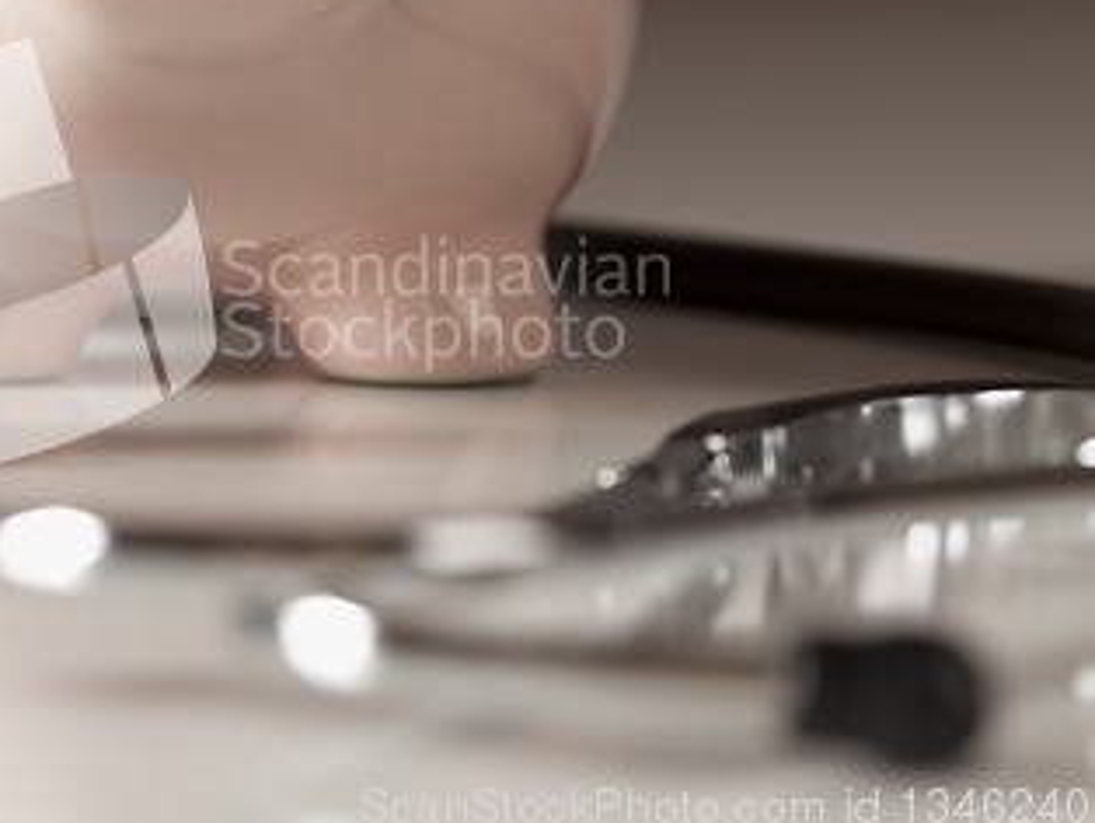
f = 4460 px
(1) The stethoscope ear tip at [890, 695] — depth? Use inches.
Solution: 13.5 in
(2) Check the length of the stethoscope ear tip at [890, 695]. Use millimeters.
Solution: 15 mm
